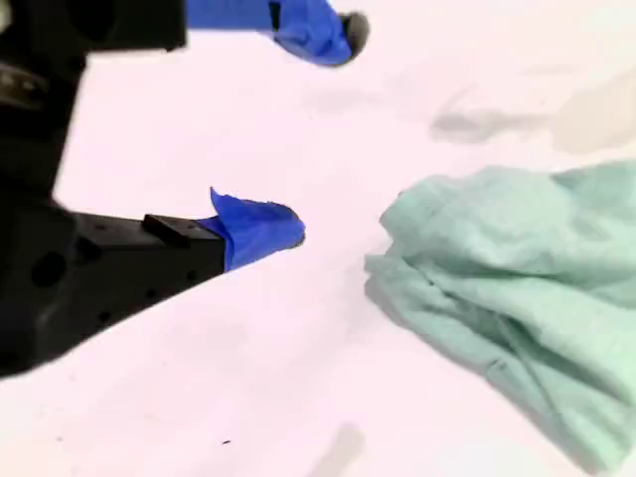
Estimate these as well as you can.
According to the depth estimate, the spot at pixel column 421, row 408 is 19.3 centimeters from the camera.
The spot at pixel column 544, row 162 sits 24.8 centimeters from the camera.
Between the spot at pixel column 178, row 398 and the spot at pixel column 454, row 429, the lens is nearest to the spot at pixel column 454, row 429.
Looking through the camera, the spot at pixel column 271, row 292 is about 26.9 centimeters away.
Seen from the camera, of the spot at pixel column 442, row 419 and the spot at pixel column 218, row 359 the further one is the spot at pixel column 218, row 359.
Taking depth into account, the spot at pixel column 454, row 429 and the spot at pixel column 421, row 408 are 1.6 centimeters apart.
